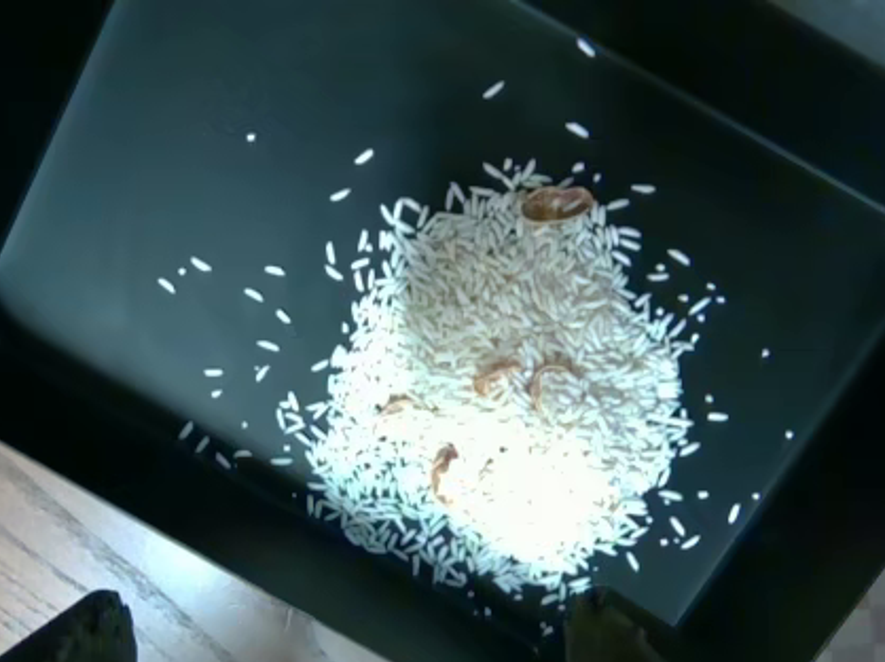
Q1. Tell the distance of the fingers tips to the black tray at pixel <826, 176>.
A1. Distance is 20 cm.

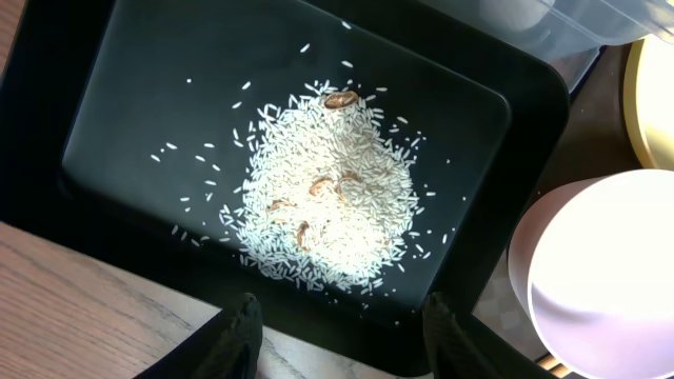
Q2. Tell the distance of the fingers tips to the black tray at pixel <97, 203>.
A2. Distance is 20 cm.

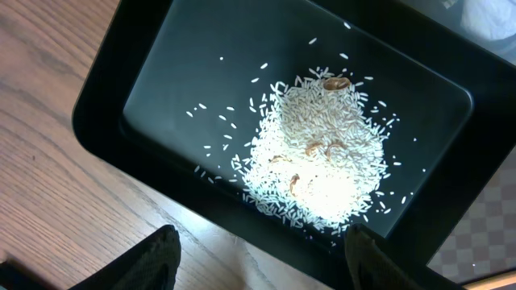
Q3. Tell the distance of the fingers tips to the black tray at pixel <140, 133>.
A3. Distance is 17 cm.

